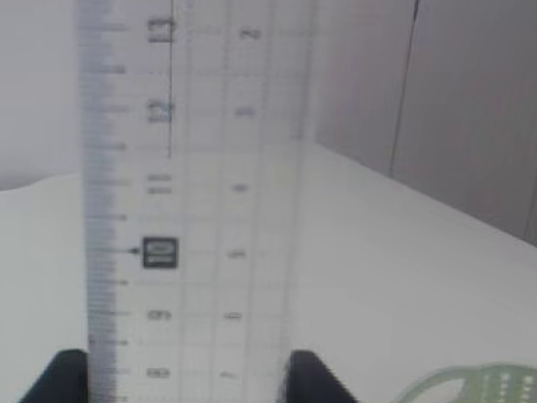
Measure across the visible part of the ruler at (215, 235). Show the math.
Real span ~ 3.0 cm
Edge pixels: (87, 235), (295, 235)
Apparent span = 295 - 87 = 208 px
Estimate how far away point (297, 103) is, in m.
0.098
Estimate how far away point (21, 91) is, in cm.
85.3
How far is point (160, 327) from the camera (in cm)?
10.9
